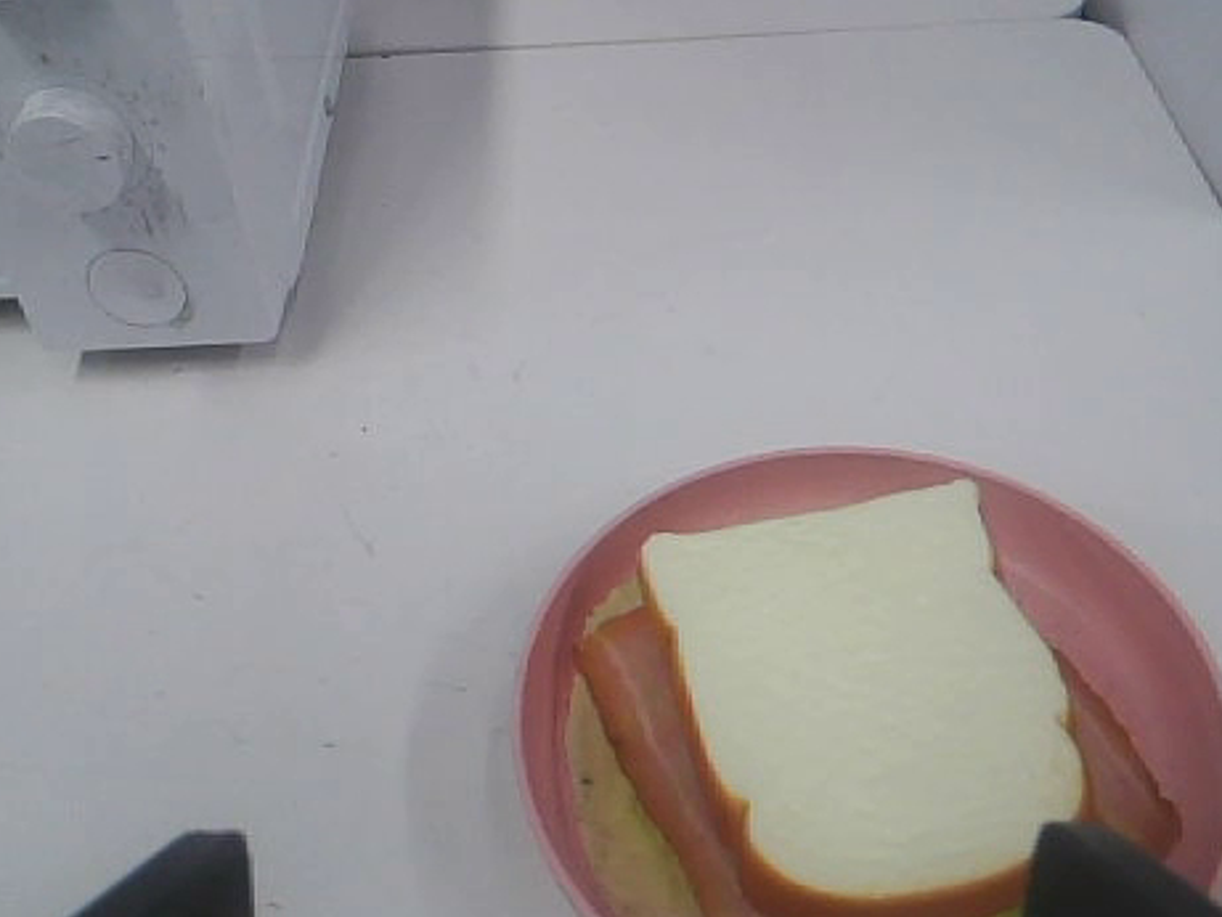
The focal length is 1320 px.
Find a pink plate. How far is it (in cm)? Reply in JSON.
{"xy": [1098, 605], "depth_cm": 42.2}
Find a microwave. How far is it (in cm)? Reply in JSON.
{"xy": [96, 160], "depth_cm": 43.9}
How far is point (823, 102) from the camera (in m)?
0.65
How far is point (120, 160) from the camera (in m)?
0.44
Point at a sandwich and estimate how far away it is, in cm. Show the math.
Pixel: (828, 735)
Endpoints: (602, 888), (1029, 626)
Size in the image = sqrt((1029 - 602)^2 + (888 - 626)^2) = 501 px
True size ≈ 14.2 cm
Distance from the camera = focal length * true size / size in the image = 1320 * 14.2 / 501 = 37.4 cm
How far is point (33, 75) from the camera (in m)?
0.43
